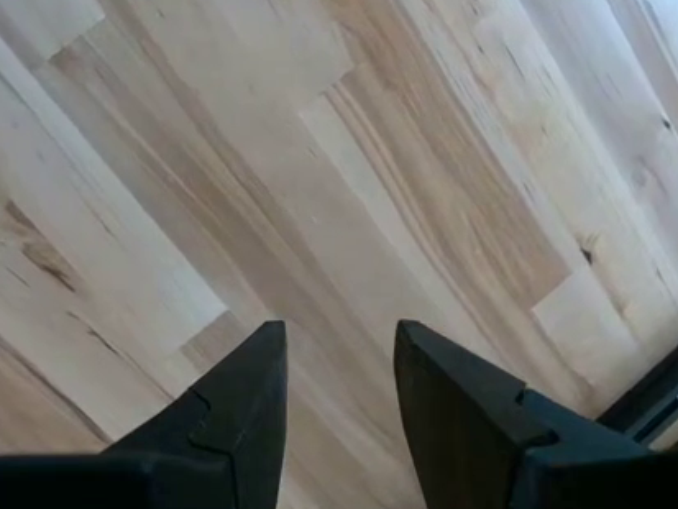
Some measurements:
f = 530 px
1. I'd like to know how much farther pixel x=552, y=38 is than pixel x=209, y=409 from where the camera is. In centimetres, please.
23.2
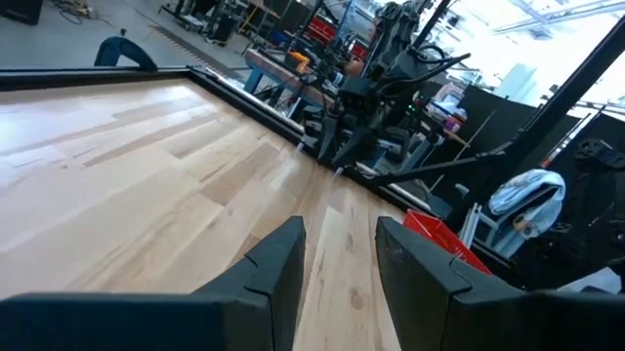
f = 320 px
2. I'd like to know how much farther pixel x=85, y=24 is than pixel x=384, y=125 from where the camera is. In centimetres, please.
254.0
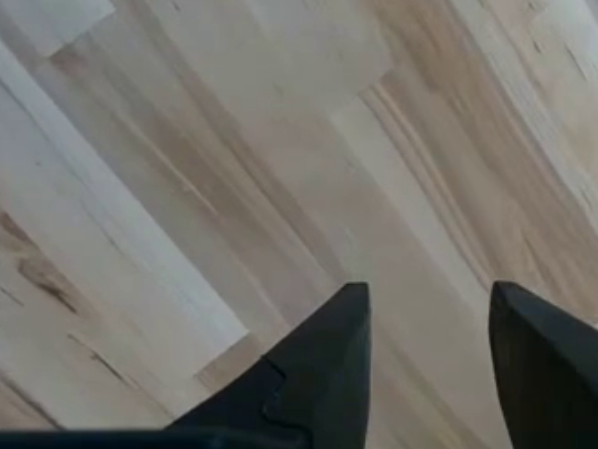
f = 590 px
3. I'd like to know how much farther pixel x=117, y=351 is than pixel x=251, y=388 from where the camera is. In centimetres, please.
20.9
